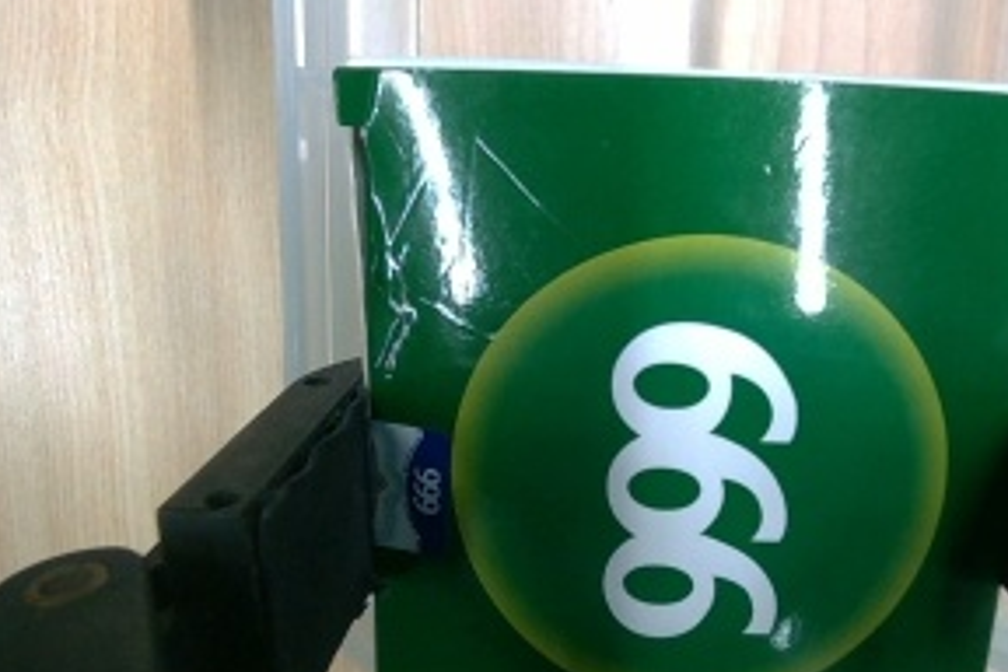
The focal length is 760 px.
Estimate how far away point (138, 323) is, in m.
0.202
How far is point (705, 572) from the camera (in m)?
0.084
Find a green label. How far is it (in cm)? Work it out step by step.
Position in the image: (701, 439)
Edge pixels: (456, 470), (943, 470)
Size in the image = 943 - 456 = 487 px
Physical size ≈ 5.3 cm
Distance from the camera = focal length · physical size / size in the image = 760 · 5.3 / 487 = 8.3 cm
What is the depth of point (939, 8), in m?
0.214
